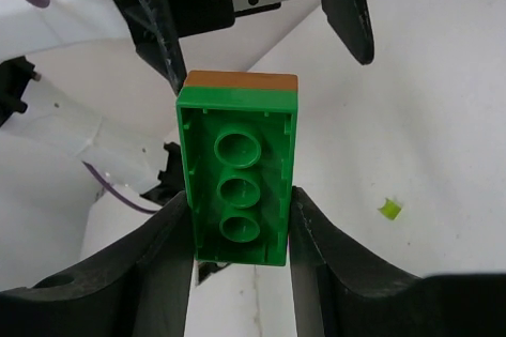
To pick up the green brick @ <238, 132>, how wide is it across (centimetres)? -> The green brick @ <238, 132>: about 3.1 cm.
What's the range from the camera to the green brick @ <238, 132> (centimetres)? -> Estimated at 11.5 cm.
